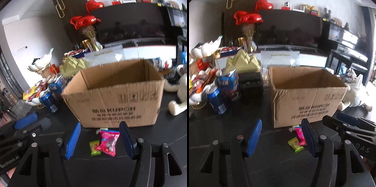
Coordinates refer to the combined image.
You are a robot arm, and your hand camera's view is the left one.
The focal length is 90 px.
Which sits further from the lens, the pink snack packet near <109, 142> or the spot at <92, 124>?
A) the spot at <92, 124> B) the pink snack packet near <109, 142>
A) the spot at <92, 124>
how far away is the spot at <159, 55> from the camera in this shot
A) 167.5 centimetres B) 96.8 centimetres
B) 96.8 centimetres
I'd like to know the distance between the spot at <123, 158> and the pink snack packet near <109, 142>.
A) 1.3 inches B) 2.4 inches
B) 2.4 inches
